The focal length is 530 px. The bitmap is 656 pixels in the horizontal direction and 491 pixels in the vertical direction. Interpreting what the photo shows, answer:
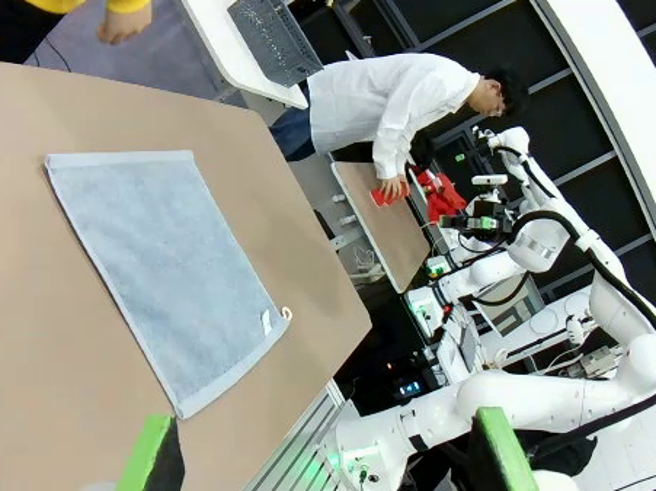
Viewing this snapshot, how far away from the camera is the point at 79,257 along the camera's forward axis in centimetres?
52.6

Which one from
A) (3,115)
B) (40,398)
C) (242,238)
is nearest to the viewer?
(40,398)

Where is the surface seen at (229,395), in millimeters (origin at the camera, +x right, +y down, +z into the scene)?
(-125, 189, 638)

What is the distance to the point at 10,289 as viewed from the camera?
42.3 centimetres

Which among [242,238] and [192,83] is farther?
[192,83]

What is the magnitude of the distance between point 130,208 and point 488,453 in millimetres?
604

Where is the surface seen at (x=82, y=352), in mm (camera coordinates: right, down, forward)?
(-239, 101, 467)

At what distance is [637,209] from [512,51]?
1.695 metres

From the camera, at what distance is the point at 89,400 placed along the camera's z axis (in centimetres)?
44.7

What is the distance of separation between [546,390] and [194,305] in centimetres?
68.3

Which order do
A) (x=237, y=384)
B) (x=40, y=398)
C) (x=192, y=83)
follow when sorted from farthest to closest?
(x=192, y=83) > (x=237, y=384) > (x=40, y=398)

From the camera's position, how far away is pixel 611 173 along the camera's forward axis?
395.5cm

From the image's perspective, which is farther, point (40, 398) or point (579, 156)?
point (579, 156)

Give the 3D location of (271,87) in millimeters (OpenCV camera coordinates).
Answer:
(-172, -483, 1562)

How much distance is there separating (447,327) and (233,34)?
187.3cm

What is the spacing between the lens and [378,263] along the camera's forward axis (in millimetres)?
2373

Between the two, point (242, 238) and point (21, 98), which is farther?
point (242, 238)

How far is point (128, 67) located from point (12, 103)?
2265mm

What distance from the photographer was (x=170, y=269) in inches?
25.94

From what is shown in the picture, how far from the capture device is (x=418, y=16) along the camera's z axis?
4.197 meters

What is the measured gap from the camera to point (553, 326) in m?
3.088

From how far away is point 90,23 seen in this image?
238.1 centimetres

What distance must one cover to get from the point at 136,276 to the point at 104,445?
218mm
